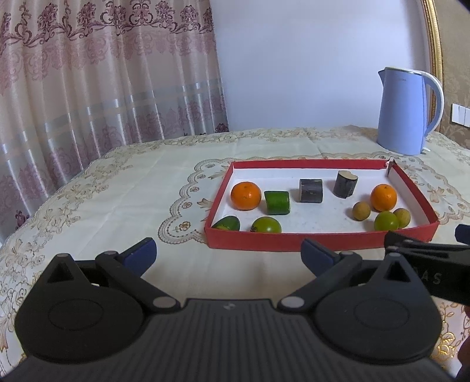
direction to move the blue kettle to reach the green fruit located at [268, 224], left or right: left
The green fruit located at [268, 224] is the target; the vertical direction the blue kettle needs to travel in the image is down.
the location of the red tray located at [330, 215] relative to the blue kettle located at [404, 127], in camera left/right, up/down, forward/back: 312 mm to the left, 194 mm down and 134 mm back
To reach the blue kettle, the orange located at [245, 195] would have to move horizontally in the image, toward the right.
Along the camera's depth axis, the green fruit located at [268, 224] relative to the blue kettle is closer.
